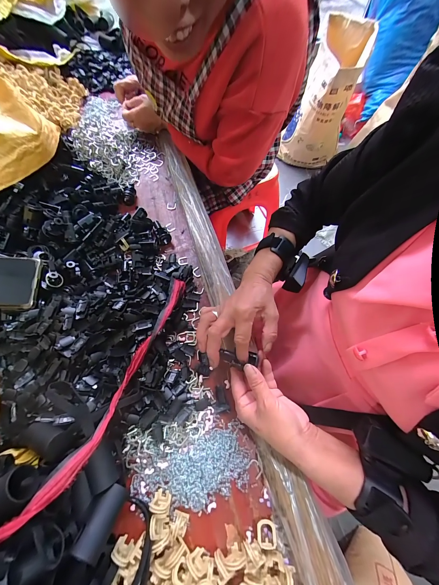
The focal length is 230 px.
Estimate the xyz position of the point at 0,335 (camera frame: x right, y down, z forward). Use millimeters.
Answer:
(-336, 66, 358)

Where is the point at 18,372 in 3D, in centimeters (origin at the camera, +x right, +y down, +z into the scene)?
(-26.9, 10.8, 31.2)

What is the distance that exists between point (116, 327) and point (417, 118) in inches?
15.77

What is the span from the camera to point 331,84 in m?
0.98

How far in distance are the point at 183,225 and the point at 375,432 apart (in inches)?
17.44

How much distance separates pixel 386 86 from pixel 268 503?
1.93m

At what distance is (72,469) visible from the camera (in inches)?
9.51

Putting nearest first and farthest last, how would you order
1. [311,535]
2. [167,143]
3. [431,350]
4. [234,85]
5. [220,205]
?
1. [431,350]
2. [311,535]
3. [234,85]
4. [167,143]
5. [220,205]

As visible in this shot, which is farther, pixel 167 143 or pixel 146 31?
pixel 167 143

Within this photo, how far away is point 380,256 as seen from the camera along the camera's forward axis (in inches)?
8.69

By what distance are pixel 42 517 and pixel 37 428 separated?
3.70 inches

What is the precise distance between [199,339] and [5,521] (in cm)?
24.2

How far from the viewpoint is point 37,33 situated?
617 mm

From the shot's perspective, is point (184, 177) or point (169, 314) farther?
point (184, 177)

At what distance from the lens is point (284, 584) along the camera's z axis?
0.25 metres

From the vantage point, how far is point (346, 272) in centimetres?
24.8

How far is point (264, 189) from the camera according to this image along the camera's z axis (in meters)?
0.83

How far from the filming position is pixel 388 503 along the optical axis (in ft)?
0.72

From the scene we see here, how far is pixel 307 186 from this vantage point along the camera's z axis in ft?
1.19

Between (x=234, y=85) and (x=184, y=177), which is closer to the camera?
(x=234, y=85)

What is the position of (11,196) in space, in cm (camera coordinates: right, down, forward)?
(-33.7, -15.5, 37.8)

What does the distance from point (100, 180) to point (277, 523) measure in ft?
2.16

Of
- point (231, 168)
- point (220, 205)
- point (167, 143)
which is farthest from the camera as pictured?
point (220, 205)
